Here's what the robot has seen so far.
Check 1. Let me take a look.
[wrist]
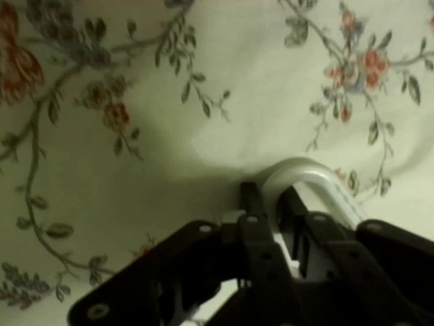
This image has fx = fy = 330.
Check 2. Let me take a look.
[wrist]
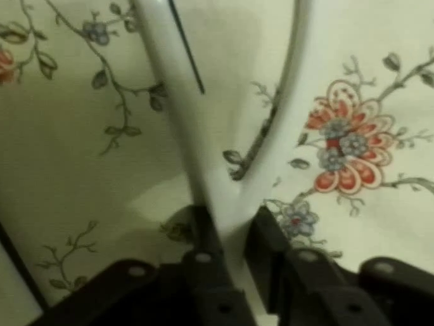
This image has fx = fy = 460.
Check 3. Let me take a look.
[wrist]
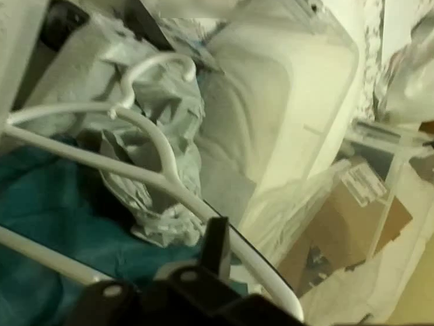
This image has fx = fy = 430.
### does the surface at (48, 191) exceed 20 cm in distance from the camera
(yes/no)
yes

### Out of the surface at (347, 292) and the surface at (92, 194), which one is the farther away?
the surface at (347, 292)

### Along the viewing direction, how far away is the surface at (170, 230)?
roughly 35.4 cm

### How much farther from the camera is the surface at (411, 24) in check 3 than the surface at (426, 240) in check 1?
99.9 cm

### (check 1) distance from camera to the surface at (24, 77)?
roughly 13.2 cm

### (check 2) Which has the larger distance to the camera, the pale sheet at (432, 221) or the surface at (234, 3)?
the pale sheet at (432, 221)

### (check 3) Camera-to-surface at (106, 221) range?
roughly 36.4 cm

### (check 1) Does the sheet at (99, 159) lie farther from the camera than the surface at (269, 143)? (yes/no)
no

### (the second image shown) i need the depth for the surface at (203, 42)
roughly 14.2 cm

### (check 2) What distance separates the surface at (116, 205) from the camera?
roughly 15.2 cm

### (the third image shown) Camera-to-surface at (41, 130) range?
roughly 39.3 cm

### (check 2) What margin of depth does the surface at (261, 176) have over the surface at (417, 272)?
roughly 3.7 cm

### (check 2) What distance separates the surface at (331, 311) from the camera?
roughly 10.0 cm

